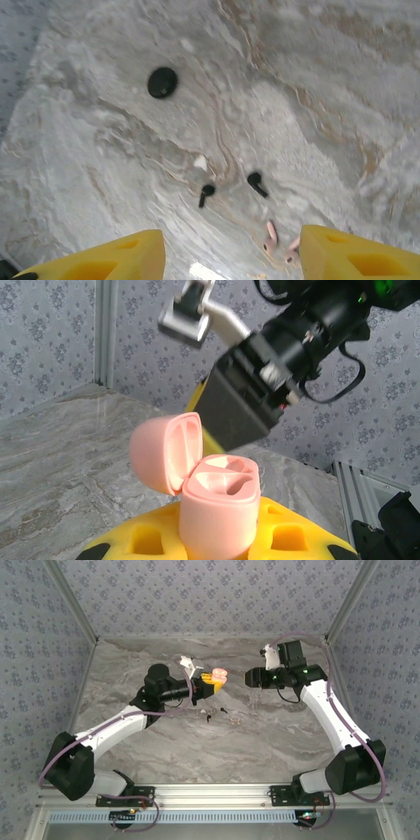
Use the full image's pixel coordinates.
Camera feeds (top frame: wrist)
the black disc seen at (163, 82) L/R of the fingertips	Left
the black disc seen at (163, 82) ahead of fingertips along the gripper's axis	0.324 meters
